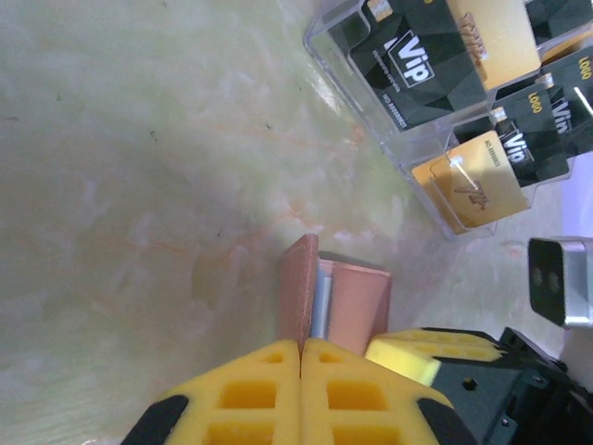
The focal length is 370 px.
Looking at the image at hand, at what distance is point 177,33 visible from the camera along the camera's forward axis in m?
0.133

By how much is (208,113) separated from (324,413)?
117mm

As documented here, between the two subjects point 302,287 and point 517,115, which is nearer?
point 302,287

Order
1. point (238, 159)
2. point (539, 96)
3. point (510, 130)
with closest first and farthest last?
point (238, 159)
point (539, 96)
point (510, 130)

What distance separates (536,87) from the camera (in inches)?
8.20

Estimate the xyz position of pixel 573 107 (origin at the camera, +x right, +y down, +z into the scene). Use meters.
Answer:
(0.178, -0.074, 0.232)

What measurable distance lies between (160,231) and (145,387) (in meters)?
0.053

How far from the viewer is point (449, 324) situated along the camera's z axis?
288 mm

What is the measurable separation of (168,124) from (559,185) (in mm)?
682

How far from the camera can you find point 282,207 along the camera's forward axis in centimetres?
16.7

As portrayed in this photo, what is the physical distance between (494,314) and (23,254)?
38.6 centimetres

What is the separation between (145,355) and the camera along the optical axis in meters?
0.122

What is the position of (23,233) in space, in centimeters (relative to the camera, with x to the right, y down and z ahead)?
(-7.5, 0.3, 9.9)

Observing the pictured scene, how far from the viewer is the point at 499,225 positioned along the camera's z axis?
378mm

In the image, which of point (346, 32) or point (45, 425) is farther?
point (346, 32)

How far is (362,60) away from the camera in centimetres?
19.7

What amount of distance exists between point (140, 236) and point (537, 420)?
0.187 m

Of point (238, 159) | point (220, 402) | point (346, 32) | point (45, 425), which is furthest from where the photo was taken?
point (346, 32)

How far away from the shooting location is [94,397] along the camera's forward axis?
111mm

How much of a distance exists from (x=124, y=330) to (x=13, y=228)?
4.4 centimetres

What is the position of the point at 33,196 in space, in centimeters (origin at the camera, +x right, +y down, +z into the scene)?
(-7.4, -0.7, 10.1)

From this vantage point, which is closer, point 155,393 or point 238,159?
point 155,393

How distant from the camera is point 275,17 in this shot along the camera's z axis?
6.57 inches
